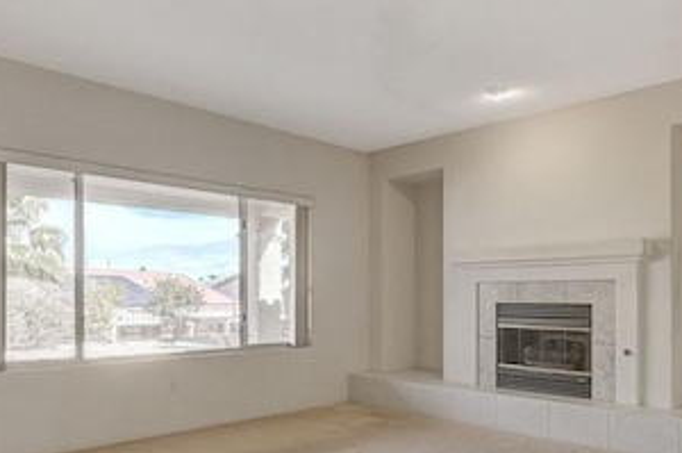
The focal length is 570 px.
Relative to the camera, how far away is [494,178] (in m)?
5.63

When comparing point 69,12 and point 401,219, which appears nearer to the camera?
point 69,12

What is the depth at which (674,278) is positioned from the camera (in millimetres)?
4472

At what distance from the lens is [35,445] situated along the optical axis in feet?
12.4

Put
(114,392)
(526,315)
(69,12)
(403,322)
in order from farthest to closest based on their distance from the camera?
(403,322) > (526,315) > (114,392) > (69,12)

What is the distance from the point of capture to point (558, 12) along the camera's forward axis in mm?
3445

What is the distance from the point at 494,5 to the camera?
334 cm

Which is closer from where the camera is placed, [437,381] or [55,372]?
[55,372]

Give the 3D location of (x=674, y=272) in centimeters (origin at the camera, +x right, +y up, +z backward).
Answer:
(253, -38, -448)

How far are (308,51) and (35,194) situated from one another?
2219 mm

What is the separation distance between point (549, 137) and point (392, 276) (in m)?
2.21

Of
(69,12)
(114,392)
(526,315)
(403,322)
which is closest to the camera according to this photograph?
(69,12)

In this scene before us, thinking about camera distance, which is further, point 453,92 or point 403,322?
point 403,322

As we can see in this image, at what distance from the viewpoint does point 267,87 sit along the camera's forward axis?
15.1 ft

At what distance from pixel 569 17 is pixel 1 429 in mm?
4402

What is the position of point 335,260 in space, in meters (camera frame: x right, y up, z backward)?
(-0.07, -0.41, -6.21)

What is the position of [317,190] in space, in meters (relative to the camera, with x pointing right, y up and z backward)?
(-0.26, 0.34, -6.13)

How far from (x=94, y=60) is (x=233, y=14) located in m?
1.26

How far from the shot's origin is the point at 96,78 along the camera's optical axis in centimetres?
442

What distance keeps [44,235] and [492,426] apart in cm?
398

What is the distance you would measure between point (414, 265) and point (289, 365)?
208 centimetres

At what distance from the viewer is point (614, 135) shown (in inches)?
193

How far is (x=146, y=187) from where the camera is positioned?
4.80 m
